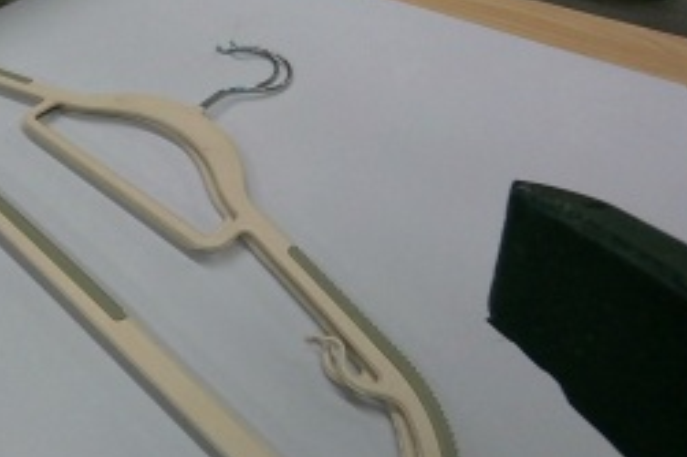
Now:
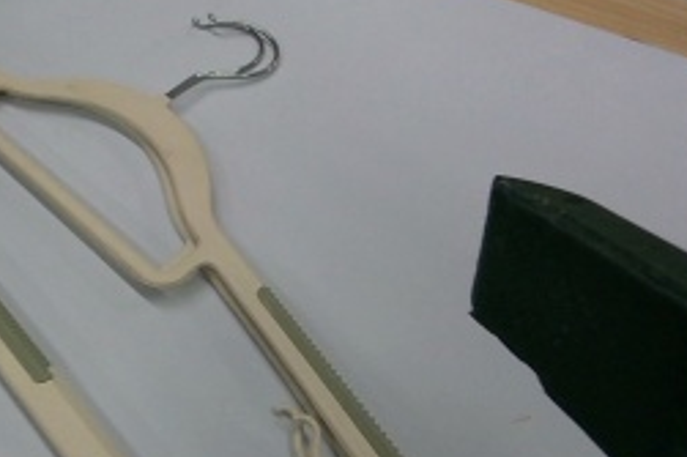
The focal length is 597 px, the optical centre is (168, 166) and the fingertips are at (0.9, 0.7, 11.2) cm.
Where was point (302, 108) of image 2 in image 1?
[314, 113]
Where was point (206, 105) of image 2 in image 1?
[234, 113]
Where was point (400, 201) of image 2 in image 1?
[404, 183]
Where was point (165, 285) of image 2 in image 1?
[210, 249]
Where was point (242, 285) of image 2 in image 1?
[274, 246]
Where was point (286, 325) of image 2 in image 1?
[313, 273]
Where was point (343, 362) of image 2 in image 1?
[360, 300]
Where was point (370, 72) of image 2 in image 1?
[371, 85]
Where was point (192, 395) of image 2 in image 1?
[239, 328]
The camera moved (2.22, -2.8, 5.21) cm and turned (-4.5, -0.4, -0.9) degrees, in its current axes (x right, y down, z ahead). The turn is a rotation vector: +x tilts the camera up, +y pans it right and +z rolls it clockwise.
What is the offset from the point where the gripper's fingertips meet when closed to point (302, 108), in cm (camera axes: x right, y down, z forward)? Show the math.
Same point in image 1: (314, 113)
Lens distortion: small
Without the rotation = (314, 113) rotated by (4.5, 0.4, 0.9) degrees = (321, 68)
Parallax in y = 68 - 108 = -40 px
Pixels from centre = 68 - 166 = -98 px
Depth = (focal length * move down - pixels from centre * move ahead) / parallax = (597 * (-2.8) - (-98) * 5.21) / (-40) = (-1671.6 - (-510.58)) / (-40) = -1161.02 / (-40) = 29.0 cm
Right of the camera = (x - centre x) * depth / focal length = (302 - 168) * 29.0 / 597 = 6.5 cm
Down from the camera = (y - centre y) * depth / focal length = (108 - 166) * 29.0 / 597 = -2.8 cm
From the fingertips = (right, down, depth) - fingertips = (6.5, -2.8, 29.0) - (0.9, 0.7, 11.2) = (5.6, -3.5, 17.8) cm
Would the fingertips close on that exact spot? no
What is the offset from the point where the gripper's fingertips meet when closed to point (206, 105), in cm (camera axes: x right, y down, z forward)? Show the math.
Same point in image 1: (234, 113)
Lens distortion: small
Without the rotation = (234, 113) rotated by (4.5, 0.4, 0.9) degrees = (240, 66)
Parallax in y = 66 - 105 = -39 px
Pixels from centre = 66 - 166 = -100 px
Depth = (focal length * move down - pixels from centre * move ahead) / parallax = (597 * (-2.8) - (-100) * 5.21) / (-39) = (-1671.6 - (-521)) / (-39) = -1150.6 / (-39) = 29.5 cm
Right of the camera = (x - centre x) * depth / focal length = (206 - 168) * 29.5 / 597 = 1.9 cm
Down from the camera = (y - centre y) * depth / focal length = (105 - 166) * 29.5 / 597 = -3.0 cm
From the fingertips = (right, down, depth) - fingertips = (1.9, -3.0, 29.5) - (0.9, 0.7, 11.2) = (1.0, -3.7, 18.3) cm
Would the fingertips close on that exact spot? no
